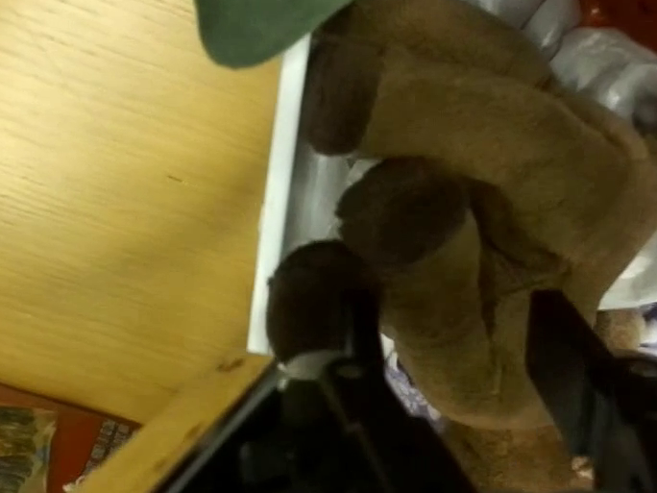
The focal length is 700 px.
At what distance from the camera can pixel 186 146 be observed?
0.33 meters

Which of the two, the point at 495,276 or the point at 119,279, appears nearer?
the point at 495,276

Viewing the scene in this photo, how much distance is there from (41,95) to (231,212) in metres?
0.10

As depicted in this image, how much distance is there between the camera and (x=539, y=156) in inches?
6.61

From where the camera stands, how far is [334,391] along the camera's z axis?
4.47 inches

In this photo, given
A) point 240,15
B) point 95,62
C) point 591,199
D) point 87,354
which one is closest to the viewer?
point 240,15

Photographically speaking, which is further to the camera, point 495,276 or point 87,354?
point 87,354

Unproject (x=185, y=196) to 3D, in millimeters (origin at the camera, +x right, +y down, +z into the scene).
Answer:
(-67, -23, 334)

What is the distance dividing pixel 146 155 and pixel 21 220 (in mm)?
67

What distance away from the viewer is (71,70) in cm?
31.5

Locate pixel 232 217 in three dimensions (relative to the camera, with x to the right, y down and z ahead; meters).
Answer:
(-0.046, -0.014, 0.338)

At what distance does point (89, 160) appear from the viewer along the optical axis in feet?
1.07

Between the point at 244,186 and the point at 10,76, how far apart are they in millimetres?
112

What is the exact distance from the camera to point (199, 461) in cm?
9.8

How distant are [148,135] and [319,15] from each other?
0.20 m

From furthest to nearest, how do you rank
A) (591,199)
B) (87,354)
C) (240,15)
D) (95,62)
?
(87,354)
(95,62)
(591,199)
(240,15)

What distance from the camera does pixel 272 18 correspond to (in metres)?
0.14

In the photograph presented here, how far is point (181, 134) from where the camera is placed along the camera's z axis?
1.069 ft

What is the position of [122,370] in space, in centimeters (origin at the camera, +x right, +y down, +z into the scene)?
(-10.4, 6.3, 35.7)

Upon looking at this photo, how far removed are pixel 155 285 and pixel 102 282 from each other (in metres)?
0.03

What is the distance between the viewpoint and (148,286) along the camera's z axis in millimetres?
345

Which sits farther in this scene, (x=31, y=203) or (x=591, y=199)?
(x=31, y=203)

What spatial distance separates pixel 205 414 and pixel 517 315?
0.324ft
